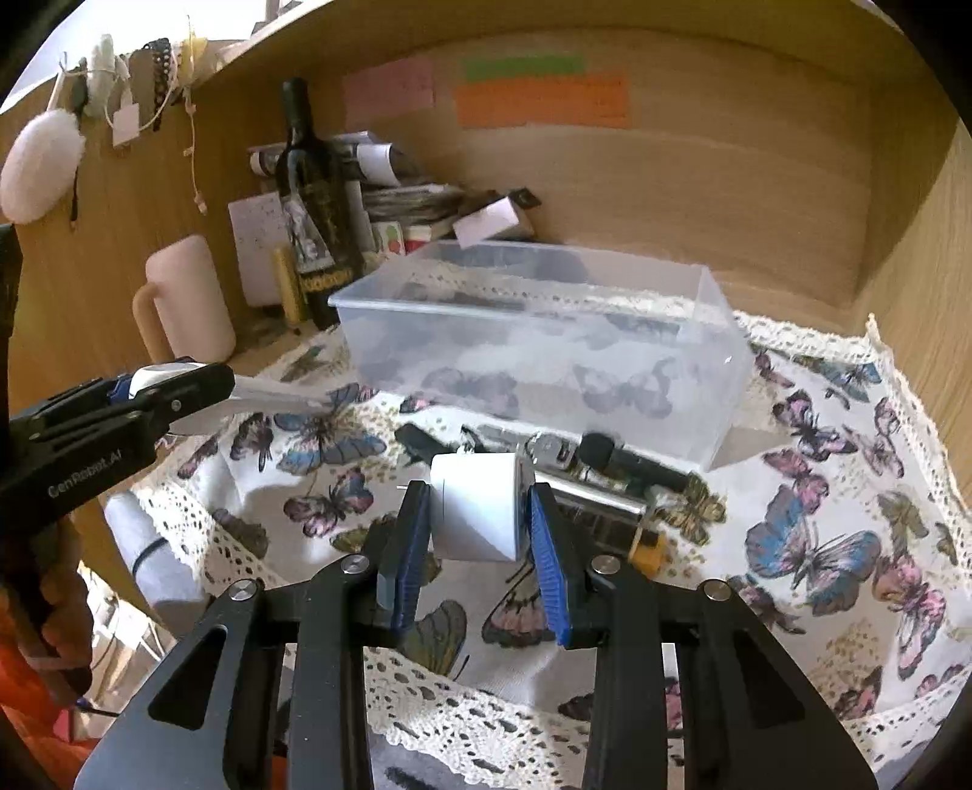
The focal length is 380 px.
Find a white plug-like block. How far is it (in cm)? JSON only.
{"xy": [479, 508], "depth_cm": 11.0}
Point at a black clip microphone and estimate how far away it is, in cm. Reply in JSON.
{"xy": [632, 464], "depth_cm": 18.0}
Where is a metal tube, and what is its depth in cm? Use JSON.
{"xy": [598, 495], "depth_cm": 17.3}
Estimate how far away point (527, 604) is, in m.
0.140
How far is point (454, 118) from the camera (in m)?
0.367
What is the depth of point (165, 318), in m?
0.292
